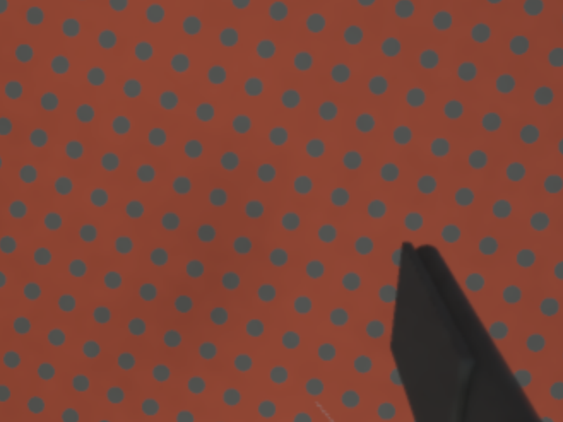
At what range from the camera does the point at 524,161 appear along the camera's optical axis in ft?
0.527

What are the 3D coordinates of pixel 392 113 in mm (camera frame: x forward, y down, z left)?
(160, -24, -27)

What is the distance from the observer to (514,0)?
0.517 ft

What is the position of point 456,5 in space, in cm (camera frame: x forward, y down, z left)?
(15.8, -4.9, -4.1)

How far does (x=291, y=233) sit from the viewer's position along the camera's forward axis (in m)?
0.162

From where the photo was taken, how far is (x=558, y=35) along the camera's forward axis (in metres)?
0.158

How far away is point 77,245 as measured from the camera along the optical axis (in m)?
0.163

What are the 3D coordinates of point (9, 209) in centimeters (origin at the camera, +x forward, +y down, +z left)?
(16.2, 0.0, 6.9)

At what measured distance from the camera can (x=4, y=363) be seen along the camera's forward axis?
16.5 cm

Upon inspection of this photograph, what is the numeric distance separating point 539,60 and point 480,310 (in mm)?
62

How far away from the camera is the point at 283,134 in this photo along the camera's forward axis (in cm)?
16.0

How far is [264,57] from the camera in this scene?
159mm

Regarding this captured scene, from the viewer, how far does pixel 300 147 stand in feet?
0.527
